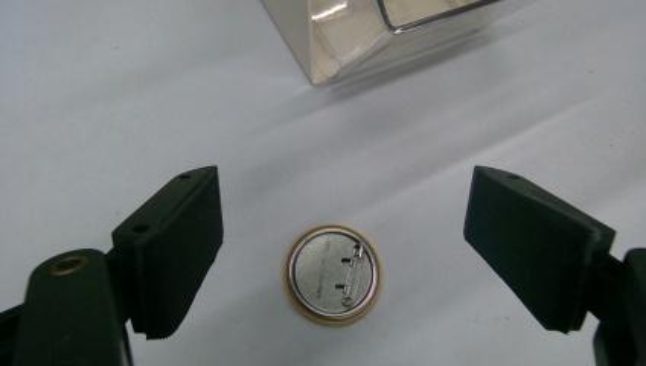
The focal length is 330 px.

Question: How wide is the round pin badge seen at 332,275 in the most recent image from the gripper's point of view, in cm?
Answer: About 4.2 cm.

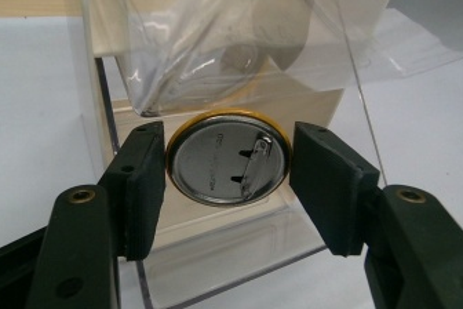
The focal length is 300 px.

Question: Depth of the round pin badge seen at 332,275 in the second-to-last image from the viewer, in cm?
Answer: About 15.2 cm.

